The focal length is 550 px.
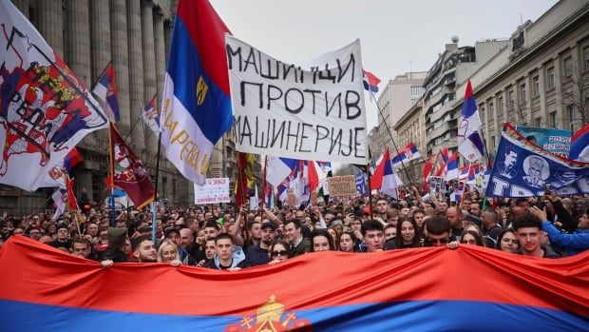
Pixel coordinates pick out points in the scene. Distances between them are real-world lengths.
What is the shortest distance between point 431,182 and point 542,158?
60.1 ft

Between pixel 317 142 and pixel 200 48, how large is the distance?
183 centimetres

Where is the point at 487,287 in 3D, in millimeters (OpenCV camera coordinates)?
(1513, 951, 4285)

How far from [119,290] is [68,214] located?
16.6m

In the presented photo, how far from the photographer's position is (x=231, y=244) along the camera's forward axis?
6074 millimetres

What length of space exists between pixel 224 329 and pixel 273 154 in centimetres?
257

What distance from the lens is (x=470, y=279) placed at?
4348 mm

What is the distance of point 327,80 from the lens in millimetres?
6902

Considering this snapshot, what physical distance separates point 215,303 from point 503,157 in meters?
6.27

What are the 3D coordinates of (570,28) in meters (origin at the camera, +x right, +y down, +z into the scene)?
(18.68, -9.32, 37.06)

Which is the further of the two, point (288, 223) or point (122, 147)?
point (122, 147)

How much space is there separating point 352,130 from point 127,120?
36285mm

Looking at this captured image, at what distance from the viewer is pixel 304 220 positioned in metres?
11.7

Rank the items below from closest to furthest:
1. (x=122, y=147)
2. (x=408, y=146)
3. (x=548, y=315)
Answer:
(x=548, y=315)
(x=122, y=147)
(x=408, y=146)

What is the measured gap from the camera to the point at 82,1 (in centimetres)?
3341

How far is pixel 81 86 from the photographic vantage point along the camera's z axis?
24.2ft

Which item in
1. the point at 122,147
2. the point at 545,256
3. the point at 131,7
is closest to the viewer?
the point at 545,256

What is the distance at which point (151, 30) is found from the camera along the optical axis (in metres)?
48.0

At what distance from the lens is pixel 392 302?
4398mm

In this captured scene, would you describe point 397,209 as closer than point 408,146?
Yes

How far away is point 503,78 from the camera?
2045 inches

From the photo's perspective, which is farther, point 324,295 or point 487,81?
point 487,81

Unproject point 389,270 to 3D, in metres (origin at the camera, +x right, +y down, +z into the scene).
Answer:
(0.79, 0.87, 4.57)
